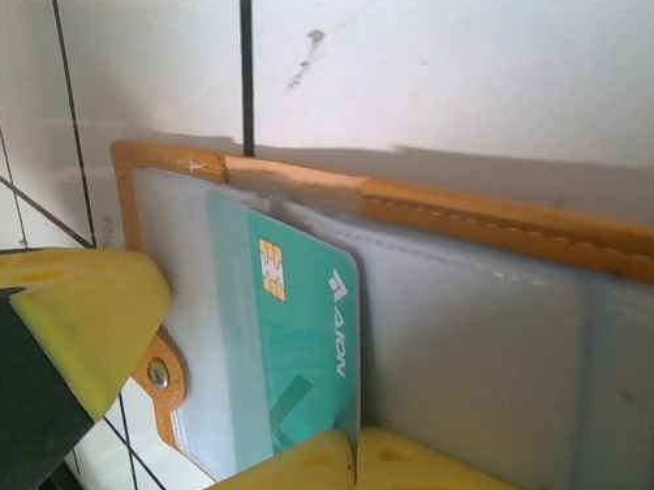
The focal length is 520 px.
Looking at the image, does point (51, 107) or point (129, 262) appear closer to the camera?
point (129, 262)

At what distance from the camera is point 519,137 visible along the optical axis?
6.7cm

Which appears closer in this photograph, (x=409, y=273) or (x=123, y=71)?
(x=409, y=273)

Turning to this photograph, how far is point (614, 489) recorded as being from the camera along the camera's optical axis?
0.065 meters

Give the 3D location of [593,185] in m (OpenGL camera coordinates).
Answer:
(0.032, 0.007, -0.062)

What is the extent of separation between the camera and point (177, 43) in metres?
0.121

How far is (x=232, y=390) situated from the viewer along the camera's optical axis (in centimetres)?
13.3

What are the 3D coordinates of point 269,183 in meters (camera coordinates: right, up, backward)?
(-0.012, 0.012, -0.105)

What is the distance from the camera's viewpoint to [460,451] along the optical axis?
81 millimetres

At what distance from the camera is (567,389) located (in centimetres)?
6.6

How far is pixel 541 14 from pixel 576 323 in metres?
0.038

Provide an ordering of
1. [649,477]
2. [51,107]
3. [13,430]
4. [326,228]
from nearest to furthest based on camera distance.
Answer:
[649,477] < [326,228] < [13,430] < [51,107]

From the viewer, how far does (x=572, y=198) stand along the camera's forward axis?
6.4 centimetres

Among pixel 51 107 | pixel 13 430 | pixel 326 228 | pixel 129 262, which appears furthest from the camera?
pixel 51 107

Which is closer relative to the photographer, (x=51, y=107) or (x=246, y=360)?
(x=246, y=360)

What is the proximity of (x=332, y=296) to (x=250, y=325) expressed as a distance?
3.3 cm

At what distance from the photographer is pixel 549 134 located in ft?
0.210

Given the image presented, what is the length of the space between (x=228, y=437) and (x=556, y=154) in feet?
0.382

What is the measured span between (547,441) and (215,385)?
0.095 meters

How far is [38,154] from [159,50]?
4.82 inches

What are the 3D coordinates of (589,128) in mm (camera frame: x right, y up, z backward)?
(31, 14, -61)

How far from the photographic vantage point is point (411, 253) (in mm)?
79

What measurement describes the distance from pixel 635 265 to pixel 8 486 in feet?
0.430
